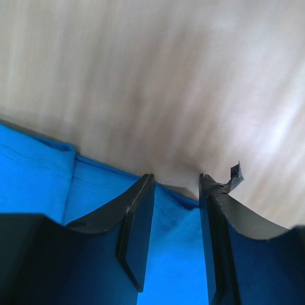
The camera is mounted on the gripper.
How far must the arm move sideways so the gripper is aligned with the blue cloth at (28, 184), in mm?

About 91 millimetres to the left, I think.

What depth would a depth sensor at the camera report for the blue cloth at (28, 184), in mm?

152 millimetres from the camera.

